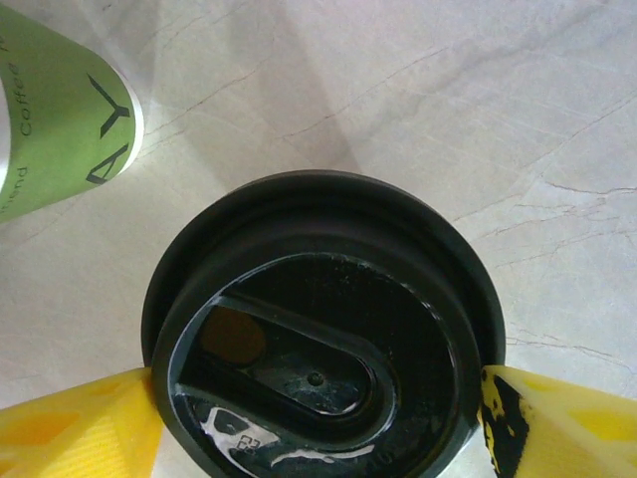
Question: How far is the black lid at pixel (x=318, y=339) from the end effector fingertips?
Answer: Roughly 1.9 centimeters.

